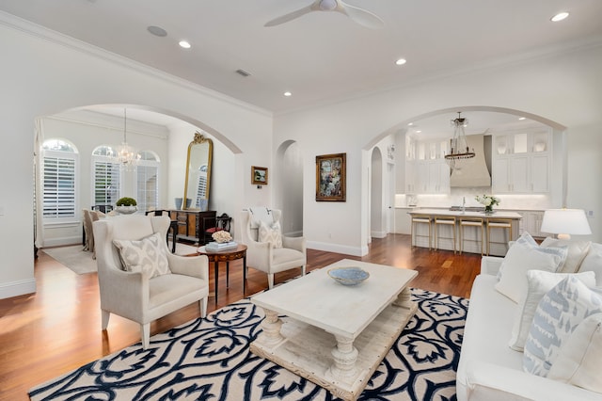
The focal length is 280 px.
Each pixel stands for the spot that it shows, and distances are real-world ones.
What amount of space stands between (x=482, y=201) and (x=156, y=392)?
669 centimetres

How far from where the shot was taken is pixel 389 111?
4.95 meters

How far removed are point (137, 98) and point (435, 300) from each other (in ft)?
15.9

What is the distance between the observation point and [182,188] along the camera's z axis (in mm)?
8164

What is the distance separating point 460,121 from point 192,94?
5.24 m

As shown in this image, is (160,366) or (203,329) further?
(203,329)

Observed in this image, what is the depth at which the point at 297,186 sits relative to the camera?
7.54m

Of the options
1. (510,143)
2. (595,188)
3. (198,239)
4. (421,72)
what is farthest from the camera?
(510,143)

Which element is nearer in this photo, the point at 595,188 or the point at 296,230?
the point at 595,188

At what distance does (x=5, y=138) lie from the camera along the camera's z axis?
3.13 metres

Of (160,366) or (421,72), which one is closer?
(160,366)

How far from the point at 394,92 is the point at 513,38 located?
1.77 meters

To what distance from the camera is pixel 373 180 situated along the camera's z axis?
7.96 meters

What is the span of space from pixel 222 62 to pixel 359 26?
79.2 inches

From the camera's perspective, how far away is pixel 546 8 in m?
2.82

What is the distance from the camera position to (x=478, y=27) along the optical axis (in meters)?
3.16

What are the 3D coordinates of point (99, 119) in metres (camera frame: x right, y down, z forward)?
(-5.07, -2.05, 6.98)

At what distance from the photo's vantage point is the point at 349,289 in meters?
2.30

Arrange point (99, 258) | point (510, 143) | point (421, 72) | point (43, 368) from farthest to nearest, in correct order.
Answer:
point (510, 143), point (421, 72), point (99, 258), point (43, 368)

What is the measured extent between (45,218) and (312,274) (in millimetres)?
6950

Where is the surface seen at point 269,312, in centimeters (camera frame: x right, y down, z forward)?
(-24, 85, 211)

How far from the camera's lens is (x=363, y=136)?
5297 mm

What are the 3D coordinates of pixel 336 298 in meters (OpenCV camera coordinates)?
(0.27, 0.74, 2.10)
